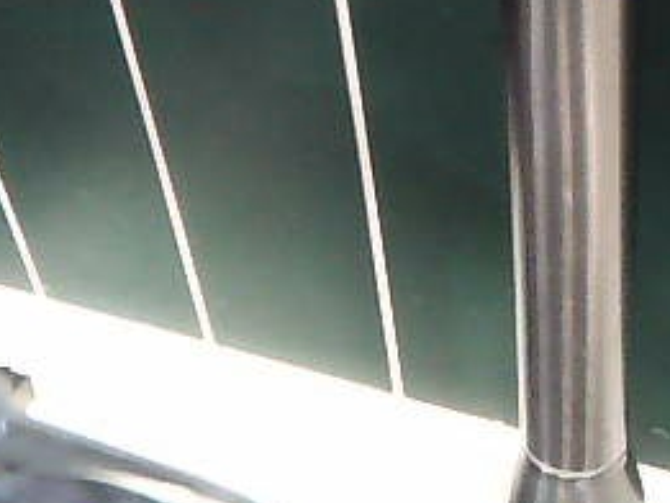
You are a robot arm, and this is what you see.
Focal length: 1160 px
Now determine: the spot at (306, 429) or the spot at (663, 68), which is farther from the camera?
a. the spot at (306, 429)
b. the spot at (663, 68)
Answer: a
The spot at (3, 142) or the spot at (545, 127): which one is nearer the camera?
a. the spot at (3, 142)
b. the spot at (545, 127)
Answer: b
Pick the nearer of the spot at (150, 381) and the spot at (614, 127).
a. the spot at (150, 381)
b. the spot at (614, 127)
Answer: b
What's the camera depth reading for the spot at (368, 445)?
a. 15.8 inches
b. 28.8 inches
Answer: a
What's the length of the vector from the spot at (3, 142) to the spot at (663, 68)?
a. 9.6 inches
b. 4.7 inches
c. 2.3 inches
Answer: a
